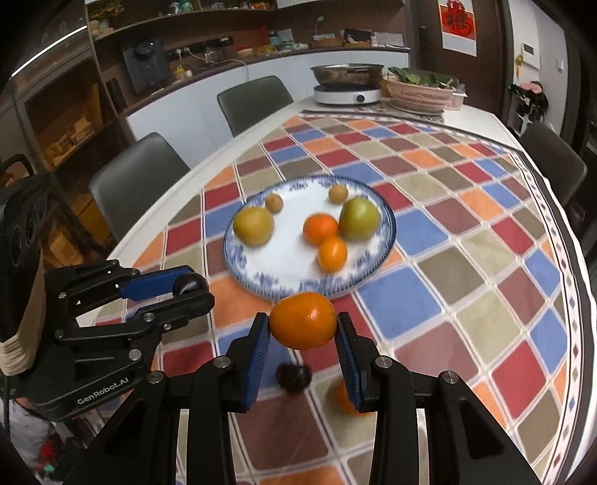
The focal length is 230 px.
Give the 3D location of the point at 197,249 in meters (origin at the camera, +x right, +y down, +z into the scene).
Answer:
(-0.152, -0.011, 0.312)

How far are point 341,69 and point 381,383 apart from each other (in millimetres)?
800

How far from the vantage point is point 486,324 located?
6.84 inches

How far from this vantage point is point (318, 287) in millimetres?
228

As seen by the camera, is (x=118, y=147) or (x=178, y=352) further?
(x=118, y=147)

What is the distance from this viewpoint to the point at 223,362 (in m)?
0.08

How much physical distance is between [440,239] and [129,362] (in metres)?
0.32

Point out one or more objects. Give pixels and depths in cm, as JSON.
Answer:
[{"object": "small orange", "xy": [303, 325], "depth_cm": 10.8}, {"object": "checked tablecloth", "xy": [466, 261], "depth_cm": 22.4}]

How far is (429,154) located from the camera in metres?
0.39

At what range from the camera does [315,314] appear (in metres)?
0.11

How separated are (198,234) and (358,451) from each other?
0.35 meters

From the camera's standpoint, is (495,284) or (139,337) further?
(495,284)

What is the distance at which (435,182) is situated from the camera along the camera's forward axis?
325 mm

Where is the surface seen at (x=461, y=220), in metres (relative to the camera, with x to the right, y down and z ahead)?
(0.225, -0.052, 0.264)

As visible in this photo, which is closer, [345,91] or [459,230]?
[459,230]

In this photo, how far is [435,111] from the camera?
528mm

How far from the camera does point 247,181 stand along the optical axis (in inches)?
16.06

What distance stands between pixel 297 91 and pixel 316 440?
201.6 cm
